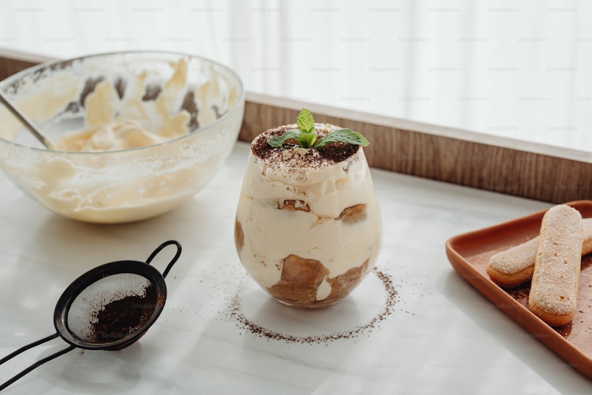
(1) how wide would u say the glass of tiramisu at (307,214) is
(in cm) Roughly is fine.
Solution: around 9 centimetres
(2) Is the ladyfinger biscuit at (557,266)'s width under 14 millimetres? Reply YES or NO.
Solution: NO
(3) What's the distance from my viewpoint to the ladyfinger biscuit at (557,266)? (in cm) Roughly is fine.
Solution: around 60 centimetres
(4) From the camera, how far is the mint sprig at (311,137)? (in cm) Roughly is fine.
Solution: around 57 centimetres
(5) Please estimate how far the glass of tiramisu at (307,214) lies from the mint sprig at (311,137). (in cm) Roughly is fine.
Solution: around 5 centimetres
